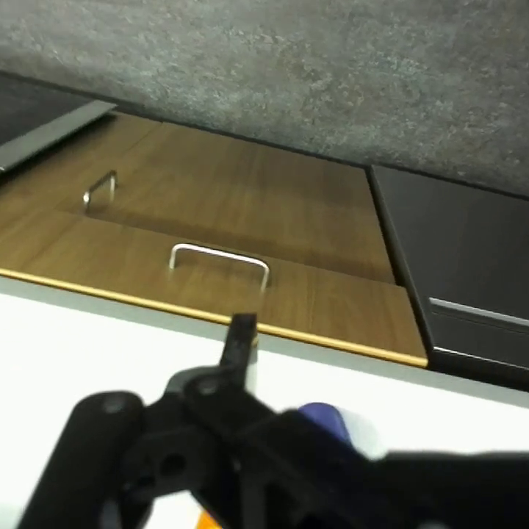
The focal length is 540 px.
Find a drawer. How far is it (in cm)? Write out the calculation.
Position in the image: (75, 252)
Opposite edges: (2, 236), (415, 327)
Apparent span = √((415 − 2)² + (327 − 236)²) = 423 px
Real span ≈ 44.9 cm
Distance from the camera = focal length × real span ÷ apparent span = 540 × 44.9 ÷ 423 = 57.3 cm
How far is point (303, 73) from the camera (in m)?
1.160
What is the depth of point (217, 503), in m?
0.111
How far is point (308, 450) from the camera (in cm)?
8.9
